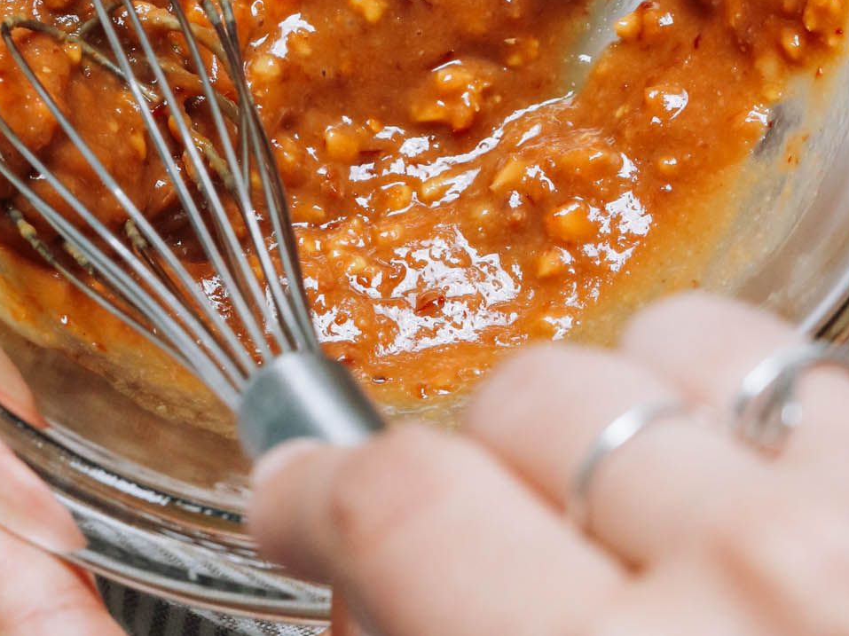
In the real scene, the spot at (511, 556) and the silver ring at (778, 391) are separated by 0.046m, point to point.
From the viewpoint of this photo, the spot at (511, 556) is 0.306m away.
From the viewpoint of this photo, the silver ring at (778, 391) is 0.325m away.
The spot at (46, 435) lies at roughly 0.476m from the camera.
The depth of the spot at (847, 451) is 0.314m.
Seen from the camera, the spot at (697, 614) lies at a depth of 0.301m.
